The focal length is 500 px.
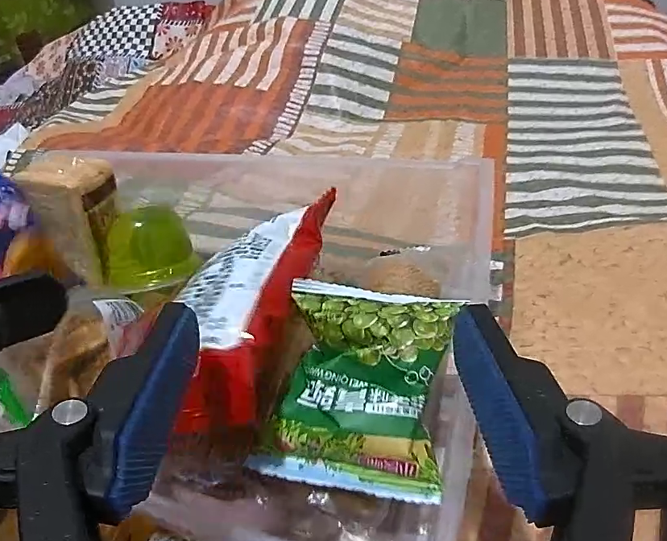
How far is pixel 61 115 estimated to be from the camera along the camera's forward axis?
0.49 m

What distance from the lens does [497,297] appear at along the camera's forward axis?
0.24 m

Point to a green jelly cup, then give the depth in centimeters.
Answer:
(149, 244), 24.2 centimeters

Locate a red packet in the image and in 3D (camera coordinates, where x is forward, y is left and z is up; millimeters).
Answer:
(258, 296), at (160, 24, -9)

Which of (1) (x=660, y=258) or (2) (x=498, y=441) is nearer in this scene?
(2) (x=498, y=441)

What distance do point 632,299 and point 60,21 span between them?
1745 mm

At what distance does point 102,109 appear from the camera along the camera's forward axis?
49.9 cm

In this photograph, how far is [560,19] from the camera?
1.570 ft

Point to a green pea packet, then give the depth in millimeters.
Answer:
(370,385), 147 millimeters

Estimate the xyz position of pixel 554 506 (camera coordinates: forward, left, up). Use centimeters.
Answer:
(6.7, -3.4, -3.9)

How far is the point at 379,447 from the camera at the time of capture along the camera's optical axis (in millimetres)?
138

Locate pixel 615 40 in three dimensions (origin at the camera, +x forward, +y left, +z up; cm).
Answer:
(44.3, -31.5, 24.0)

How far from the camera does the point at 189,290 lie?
0.17 meters

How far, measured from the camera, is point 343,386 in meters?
0.15

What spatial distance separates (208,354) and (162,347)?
43mm

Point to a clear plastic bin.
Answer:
(467, 224)

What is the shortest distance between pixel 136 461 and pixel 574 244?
0.830ft

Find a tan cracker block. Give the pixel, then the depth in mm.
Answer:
[72,200], 219 mm

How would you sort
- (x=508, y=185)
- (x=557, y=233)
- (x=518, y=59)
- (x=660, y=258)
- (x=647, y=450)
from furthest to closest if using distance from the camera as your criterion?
(x=518, y=59)
(x=508, y=185)
(x=557, y=233)
(x=660, y=258)
(x=647, y=450)

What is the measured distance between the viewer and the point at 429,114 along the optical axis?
44.3 centimetres

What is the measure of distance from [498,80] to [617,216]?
24.7cm

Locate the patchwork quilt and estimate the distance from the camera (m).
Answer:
(620, 288), 0.219 m

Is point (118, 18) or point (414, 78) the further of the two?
point (118, 18)
